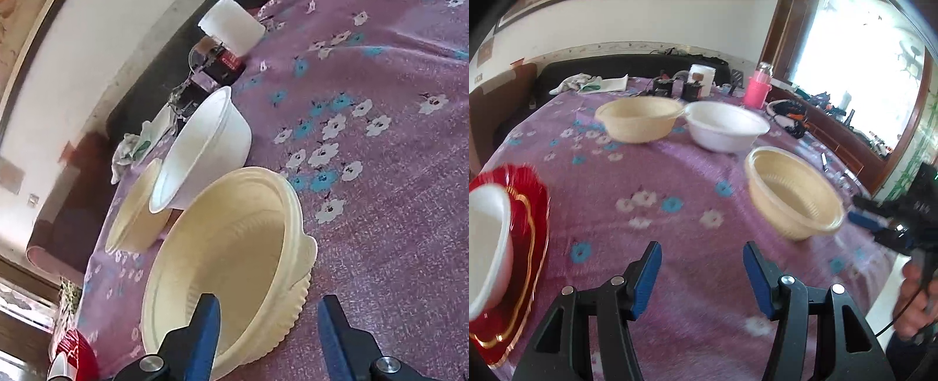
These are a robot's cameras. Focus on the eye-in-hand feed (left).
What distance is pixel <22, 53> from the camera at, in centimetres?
164.9 centimetres
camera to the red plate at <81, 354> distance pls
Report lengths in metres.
0.327 metres
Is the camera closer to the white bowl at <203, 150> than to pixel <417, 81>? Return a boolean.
False
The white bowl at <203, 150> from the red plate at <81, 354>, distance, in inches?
11.5 inches
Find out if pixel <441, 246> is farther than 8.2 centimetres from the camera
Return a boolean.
True
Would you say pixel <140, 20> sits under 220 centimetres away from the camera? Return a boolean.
True
